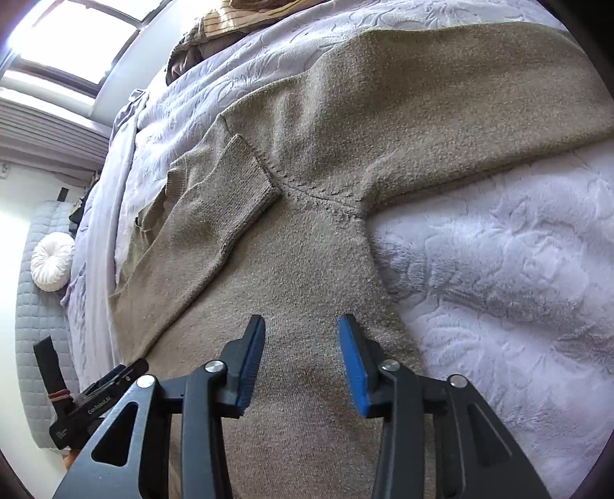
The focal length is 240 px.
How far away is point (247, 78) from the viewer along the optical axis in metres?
0.20

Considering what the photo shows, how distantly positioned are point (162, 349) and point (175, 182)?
20.7cm

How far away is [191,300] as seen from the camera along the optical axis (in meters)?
0.21

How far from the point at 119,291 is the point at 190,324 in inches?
11.80

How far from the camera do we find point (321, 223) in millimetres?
147

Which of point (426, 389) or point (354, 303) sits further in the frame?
point (354, 303)

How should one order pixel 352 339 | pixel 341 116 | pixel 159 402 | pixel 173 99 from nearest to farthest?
pixel 159 402, pixel 352 339, pixel 341 116, pixel 173 99

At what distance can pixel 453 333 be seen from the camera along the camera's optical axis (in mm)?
98

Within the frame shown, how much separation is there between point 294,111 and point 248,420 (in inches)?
9.77

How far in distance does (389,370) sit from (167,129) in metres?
0.49

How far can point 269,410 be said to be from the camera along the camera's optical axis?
13.7 centimetres

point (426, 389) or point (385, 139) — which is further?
point (385, 139)

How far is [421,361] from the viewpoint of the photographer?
10.1 centimetres

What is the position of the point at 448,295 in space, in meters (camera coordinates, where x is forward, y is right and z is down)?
(0.104, 0.076, 0.017)

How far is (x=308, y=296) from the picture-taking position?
14.1 cm

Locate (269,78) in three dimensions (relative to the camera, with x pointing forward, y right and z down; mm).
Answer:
(186, -32, -187)

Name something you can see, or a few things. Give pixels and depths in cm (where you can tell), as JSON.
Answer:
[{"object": "round white cushion", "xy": [52, 265]}, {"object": "grey quilted seat", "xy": [30, 384]}, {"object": "sweater", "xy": [307, 238], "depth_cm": 15.1}]

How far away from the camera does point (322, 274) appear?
13.9cm
